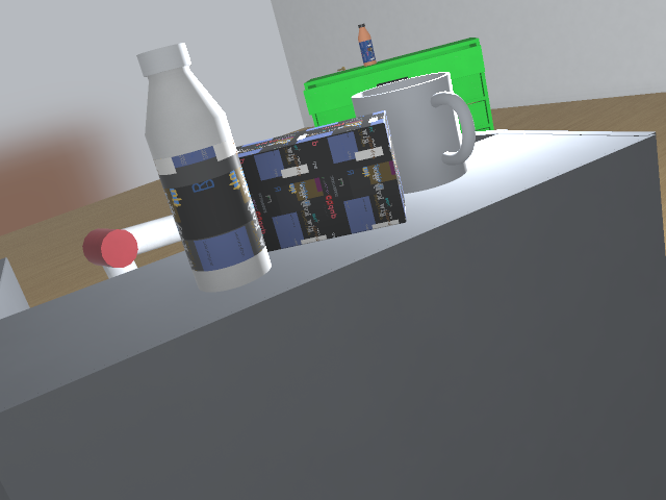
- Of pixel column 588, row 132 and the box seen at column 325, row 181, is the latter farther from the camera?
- no
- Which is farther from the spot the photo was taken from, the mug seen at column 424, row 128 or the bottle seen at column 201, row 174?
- The mug is deeper.
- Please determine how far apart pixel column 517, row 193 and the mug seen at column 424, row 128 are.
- roughly 10 cm
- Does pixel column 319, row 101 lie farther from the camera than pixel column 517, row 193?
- yes
